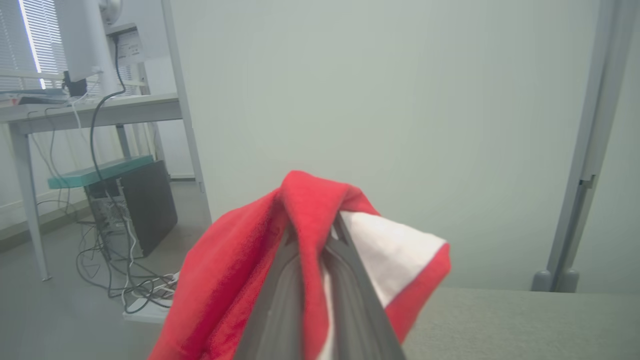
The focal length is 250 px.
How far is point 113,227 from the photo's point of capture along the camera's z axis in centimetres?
116.1

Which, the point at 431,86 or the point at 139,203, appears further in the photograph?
the point at 139,203

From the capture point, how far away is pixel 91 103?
0.707 meters

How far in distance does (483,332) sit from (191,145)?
0.758m

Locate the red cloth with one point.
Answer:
(240, 270)

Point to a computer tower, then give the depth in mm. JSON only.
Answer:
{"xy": [135, 210], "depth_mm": 1236}

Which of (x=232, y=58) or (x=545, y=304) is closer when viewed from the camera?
(x=545, y=304)

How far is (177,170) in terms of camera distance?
2823 mm

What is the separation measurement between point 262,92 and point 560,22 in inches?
26.17

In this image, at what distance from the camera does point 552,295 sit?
1.264 ft

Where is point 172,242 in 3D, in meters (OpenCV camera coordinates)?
(-0.888, 0.307, 1.467)

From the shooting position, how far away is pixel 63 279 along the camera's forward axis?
1154 millimetres

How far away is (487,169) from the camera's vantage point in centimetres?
58.3

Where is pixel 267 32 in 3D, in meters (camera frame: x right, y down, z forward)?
(-0.119, -0.371, 0.559)

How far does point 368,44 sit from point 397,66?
8.1 cm

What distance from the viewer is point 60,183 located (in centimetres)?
92.8

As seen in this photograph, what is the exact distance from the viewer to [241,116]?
0.638 m

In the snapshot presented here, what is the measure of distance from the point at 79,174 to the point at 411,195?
1.231 meters

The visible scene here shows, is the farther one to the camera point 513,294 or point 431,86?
point 431,86
